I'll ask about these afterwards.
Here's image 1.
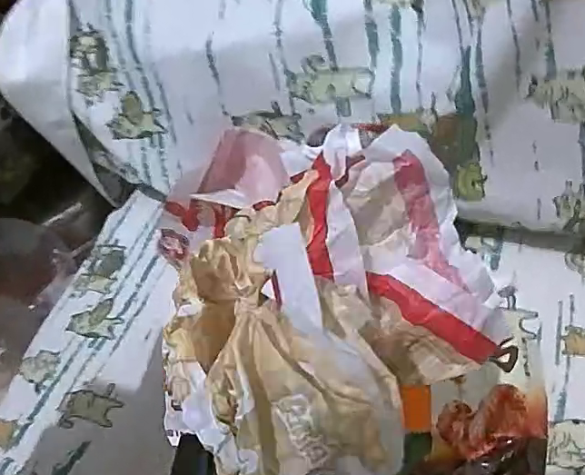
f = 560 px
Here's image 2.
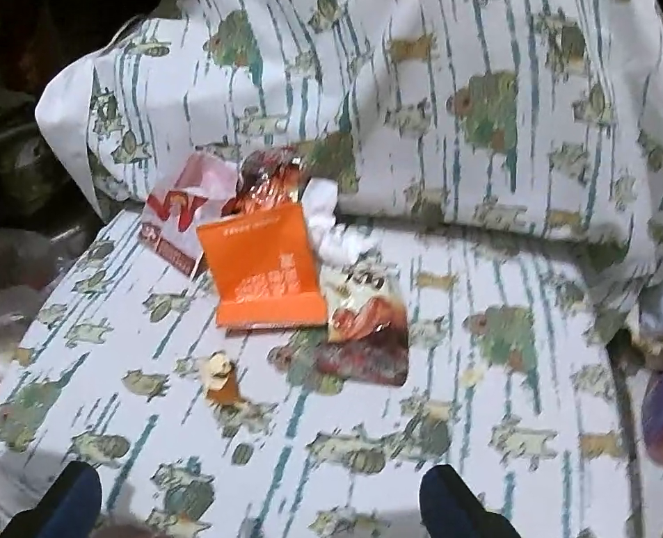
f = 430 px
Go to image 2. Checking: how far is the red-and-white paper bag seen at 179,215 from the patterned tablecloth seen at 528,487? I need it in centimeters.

Straight-line distance, the red-and-white paper bag seen at 179,215 to the patterned tablecloth seen at 528,487: 39.9 centimetres.

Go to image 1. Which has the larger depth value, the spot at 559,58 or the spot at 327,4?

Between the spot at 327,4 and the spot at 559,58, the one that lies farther from the camera is the spot at 327,4.

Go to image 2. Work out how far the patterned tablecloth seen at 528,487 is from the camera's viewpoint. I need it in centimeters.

The scene depth at the patterned tablecloth seen at 528,487 is 23.4 centimetres.

